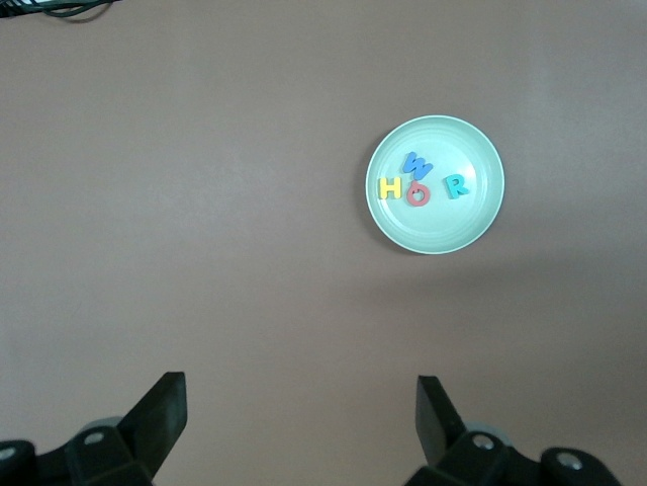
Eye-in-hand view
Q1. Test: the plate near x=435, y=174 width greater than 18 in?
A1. no

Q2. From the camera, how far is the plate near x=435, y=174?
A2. 0.586 m

